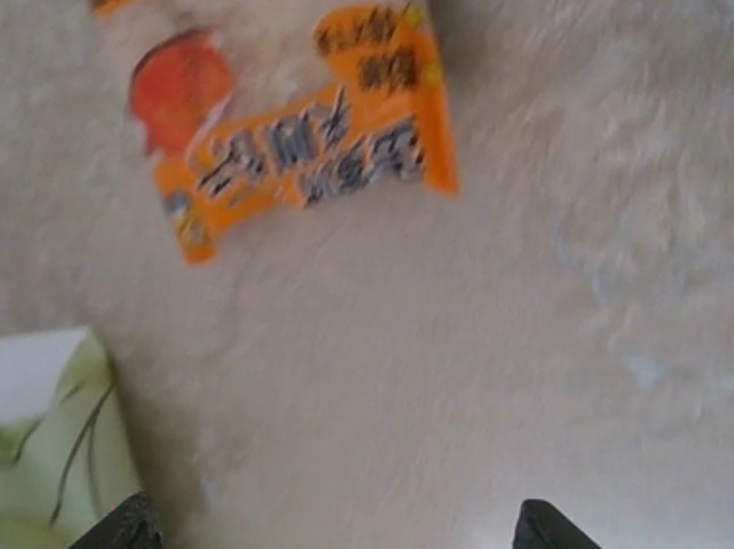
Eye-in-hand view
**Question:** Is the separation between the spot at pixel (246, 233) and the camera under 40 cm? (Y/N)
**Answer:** Y

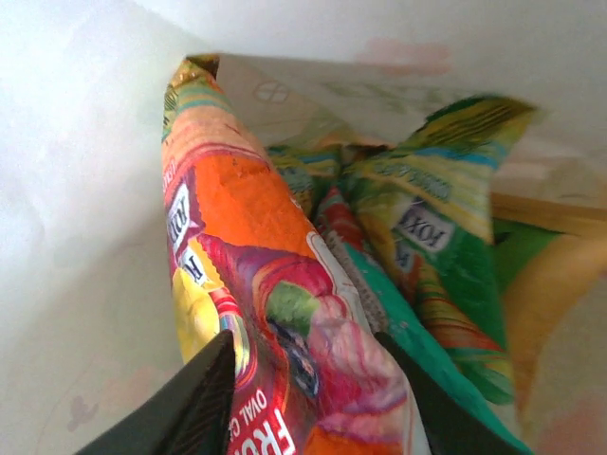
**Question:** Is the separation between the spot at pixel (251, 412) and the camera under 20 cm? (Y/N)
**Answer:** Y

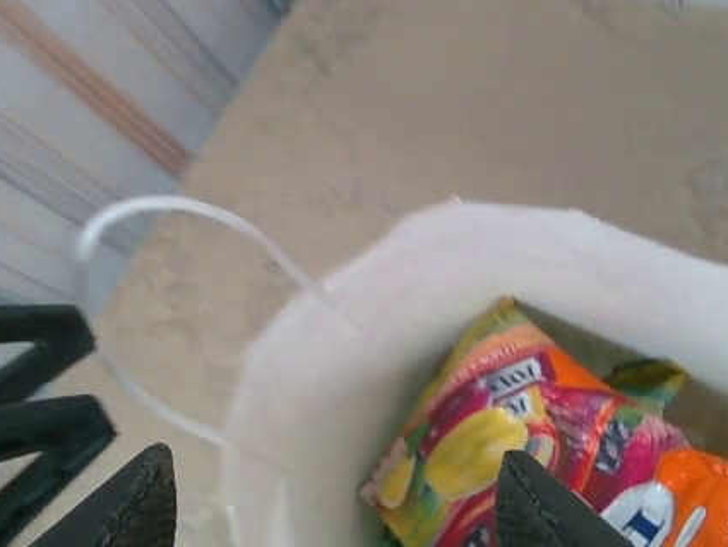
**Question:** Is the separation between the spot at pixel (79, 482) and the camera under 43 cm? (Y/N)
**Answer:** N

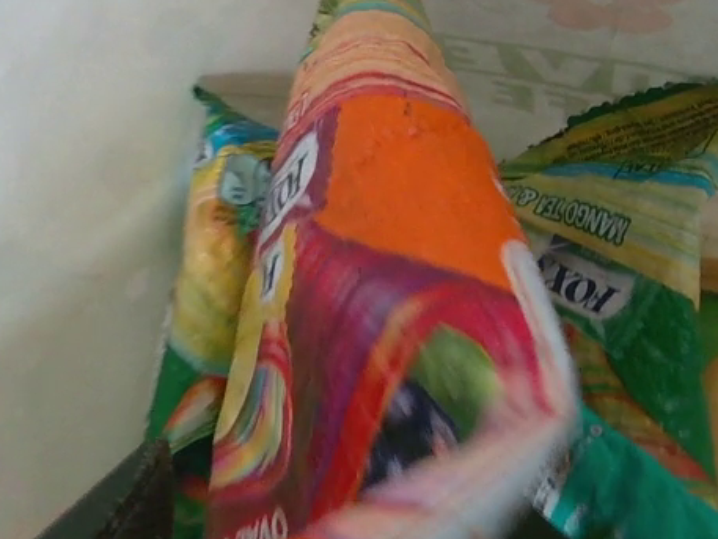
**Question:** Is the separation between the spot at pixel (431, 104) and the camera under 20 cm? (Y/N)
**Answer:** Y

